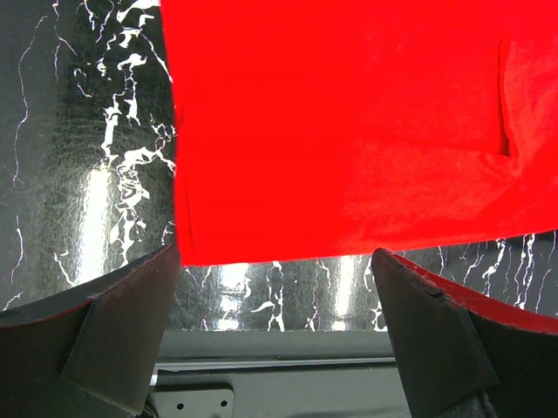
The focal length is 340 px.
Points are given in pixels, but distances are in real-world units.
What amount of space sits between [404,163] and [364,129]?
59 millimetres

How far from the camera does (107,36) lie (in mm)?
267

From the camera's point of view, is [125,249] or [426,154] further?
[426,154]

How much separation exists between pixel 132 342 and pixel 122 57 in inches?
9.86

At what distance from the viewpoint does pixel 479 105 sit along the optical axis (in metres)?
0.39

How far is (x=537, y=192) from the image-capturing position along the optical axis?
424mm

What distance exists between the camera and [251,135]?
310mm

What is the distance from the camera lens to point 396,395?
0.39 metres

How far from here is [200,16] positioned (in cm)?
28.6

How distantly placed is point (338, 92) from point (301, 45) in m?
0.06

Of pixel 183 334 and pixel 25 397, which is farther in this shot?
pixel 183 334

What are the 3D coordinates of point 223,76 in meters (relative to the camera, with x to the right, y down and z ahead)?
(-0.050, -0.119, 0.296)

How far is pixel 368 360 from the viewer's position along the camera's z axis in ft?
1.26

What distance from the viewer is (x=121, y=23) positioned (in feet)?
0.88

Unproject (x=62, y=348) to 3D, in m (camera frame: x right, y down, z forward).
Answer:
(-0.045, 0.028, 0.069)

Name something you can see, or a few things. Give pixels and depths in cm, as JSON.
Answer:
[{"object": "red t-shirt", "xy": [350, 130], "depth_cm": 33.9}]

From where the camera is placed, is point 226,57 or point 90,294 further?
point 226,57

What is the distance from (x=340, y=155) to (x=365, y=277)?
0.13 metres
